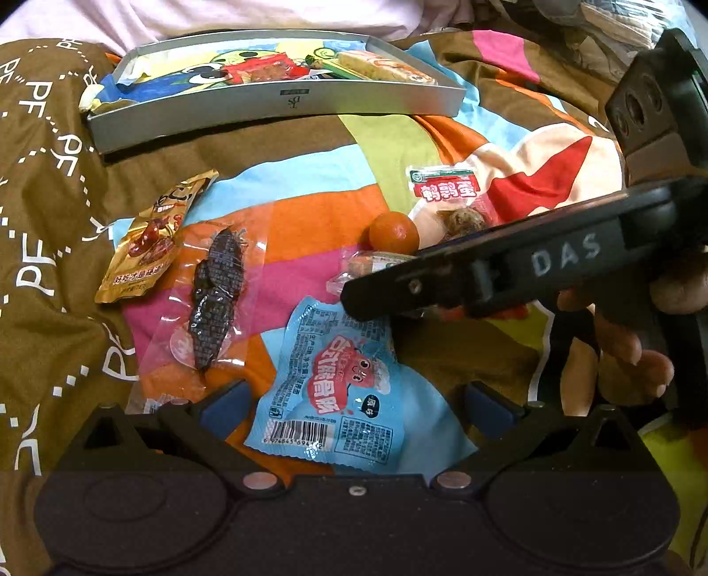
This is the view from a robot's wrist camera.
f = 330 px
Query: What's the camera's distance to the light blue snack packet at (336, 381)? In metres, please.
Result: Around 0.143m.
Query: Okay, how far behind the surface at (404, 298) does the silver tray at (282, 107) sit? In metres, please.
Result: Roughly 0.113m farther from the camera.
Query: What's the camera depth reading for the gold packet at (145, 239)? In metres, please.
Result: Somewhere near 0.157m.
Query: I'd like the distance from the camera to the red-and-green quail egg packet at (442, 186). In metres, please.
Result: That's 0.258m.
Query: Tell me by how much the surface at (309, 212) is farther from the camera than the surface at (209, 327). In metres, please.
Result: I'd say 0.060m.
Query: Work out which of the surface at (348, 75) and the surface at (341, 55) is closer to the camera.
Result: I'd say the surface at (348, 75).
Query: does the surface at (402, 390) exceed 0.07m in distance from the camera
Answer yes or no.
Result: Yes
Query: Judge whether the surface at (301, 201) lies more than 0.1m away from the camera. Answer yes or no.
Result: Yes
